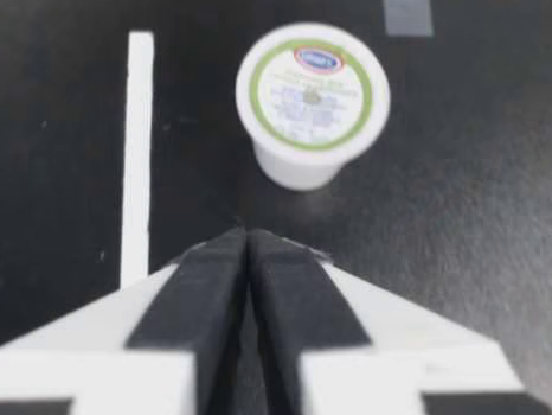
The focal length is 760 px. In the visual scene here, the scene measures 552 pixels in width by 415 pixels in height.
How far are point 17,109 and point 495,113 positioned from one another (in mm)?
186

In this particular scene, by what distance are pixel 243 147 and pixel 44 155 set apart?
7.4cm

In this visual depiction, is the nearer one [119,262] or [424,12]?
[119,262]

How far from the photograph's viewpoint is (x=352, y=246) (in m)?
0.279

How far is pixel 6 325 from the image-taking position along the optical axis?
0.260 meters

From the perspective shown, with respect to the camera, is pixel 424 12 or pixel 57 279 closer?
pixel 57 279

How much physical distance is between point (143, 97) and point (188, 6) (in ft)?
0.146

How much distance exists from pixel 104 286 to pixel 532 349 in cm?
15.4

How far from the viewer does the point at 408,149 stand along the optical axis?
0.293 meters

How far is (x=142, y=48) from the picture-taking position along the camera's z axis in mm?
297

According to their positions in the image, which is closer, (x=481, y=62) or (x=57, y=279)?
(x=57, y=279)

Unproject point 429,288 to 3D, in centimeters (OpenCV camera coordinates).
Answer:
(5.6, 3.0, 27.6)

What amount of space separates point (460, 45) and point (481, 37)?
1.0 centimetres

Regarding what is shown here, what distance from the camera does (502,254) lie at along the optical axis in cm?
28.3

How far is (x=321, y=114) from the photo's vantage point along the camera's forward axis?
0.250m

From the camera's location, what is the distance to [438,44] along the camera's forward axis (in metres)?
0.309

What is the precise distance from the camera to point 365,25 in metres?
0.309

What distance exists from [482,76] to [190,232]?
0.439 feet

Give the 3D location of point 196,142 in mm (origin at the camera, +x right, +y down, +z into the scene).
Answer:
(-30, -25, 287)

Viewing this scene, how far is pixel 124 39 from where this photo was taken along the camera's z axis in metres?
0.298

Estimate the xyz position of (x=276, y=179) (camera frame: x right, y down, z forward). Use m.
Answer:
(0.000, -0.010, 0.278)
